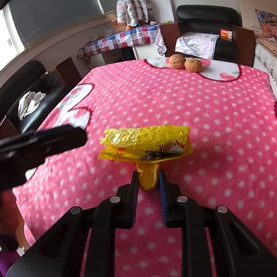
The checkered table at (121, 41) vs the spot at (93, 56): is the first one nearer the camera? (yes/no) Yes.
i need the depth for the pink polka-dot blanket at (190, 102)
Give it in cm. Its depth is about 18.5cm.
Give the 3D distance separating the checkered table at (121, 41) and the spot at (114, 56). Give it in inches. About 22.4in apart.
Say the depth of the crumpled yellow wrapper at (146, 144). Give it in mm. Approximately 120mm.
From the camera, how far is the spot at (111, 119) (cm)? Somewhere near 20.9cm.
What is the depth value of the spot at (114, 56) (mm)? I'd say 1765mm.
